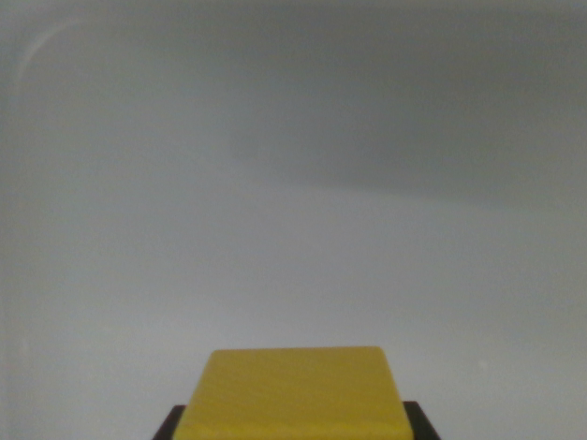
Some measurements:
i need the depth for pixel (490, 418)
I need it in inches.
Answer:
11.7 in, roughly.
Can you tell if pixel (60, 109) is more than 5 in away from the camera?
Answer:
yep
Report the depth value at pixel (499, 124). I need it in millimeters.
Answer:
The camera is 277 mm from pixel (499, 124).
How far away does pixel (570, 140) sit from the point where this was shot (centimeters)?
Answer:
About 27.7 cm from the camera.
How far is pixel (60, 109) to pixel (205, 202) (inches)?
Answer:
It comes to 3.2 in.
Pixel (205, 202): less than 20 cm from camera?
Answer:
nope
